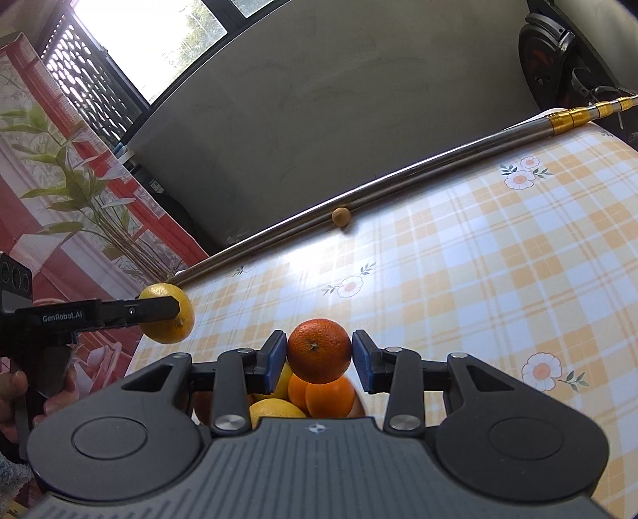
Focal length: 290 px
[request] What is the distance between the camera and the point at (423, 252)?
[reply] 30.2 cm
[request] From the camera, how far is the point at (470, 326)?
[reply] 21.6 cm
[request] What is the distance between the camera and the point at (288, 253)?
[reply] 45.7 cm
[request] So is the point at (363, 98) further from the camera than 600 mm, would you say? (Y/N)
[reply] Y
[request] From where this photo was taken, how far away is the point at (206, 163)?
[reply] 152.1 cm
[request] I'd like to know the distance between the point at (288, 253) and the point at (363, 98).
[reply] 106.4 cm
